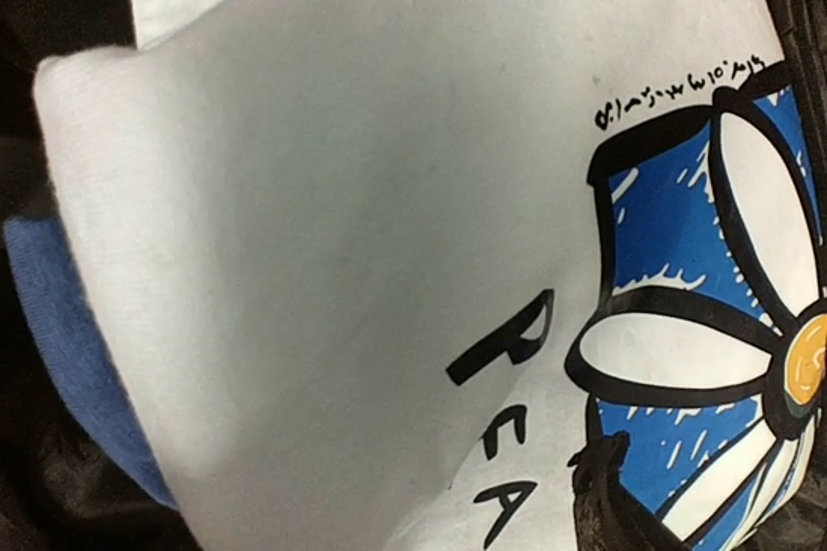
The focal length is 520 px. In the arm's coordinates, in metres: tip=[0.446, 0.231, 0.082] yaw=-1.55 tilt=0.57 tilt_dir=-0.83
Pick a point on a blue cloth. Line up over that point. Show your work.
Blue cloth: pixel (70, 342)
Going straight down, the gripper lands at: (400, 479)
Gap right in the picture ≈ -0.059 m
Gap up in the picture ≈ 0.036 m
Picture right, in the arm's axes = (cos(yaw), sin(yaw)) = (cos(-1.55), sin(-1.55)) = (0.021, -1.000)
Picture up, in the arm's axes = (-sin(yaw), cos(yaw)) = (1.000, 0.021)
Move = gap right · picture right + gap up · picture up = -0.059 · (0.021, -1.000) + 0.036 · (1.000, 0.021) = (0.035, 0.060) m
New position = tip + move = (0.446, 0.231) + (0.035, 0.060) = (0.481, 0.291) m
Length of the move = √(0.035² + 0.060²) = 0.069 m
Lined up already (within 0.02 m)? 0.069 ≥ 0.02, so no
